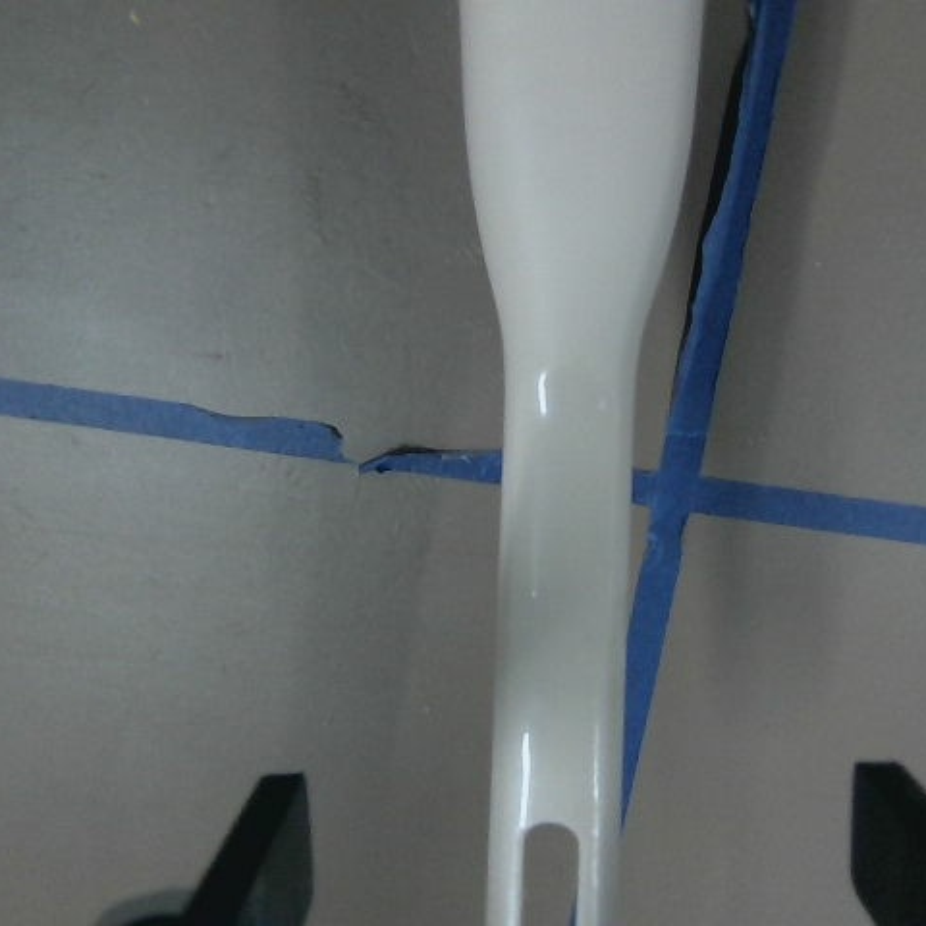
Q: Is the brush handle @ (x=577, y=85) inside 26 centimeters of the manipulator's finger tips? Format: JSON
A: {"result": true}
